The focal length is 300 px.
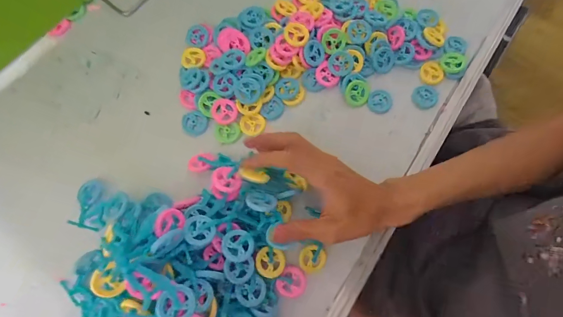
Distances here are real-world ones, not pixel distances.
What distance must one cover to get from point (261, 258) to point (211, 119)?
0.169 m

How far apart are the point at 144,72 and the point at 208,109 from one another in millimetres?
97

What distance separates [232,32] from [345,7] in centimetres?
14.4

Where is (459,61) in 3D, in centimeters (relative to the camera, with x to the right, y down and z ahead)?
(22.1, -12.1, 37.4)

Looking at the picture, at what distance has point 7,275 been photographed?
12.42 inches

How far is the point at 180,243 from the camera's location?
0.266 m

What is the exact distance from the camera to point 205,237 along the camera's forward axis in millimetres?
276

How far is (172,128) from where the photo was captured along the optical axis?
360mm

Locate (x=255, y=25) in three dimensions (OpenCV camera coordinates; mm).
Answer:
(-32, -166, 375)

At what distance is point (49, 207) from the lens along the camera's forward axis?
0.343 metres

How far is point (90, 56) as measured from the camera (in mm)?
377

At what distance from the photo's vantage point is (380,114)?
368 mm

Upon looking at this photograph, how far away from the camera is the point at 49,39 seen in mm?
371

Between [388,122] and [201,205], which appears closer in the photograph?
[201,205]

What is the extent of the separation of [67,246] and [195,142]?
0.581ft

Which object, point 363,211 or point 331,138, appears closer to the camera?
point 363,211

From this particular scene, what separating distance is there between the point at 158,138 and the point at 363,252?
273 mm

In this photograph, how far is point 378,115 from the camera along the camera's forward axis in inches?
14.46

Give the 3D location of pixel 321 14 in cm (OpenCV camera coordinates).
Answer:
(5.0, -18.0, 37.6)

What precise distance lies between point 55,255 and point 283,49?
0.341m

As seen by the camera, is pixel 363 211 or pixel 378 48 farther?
pixel 378 48
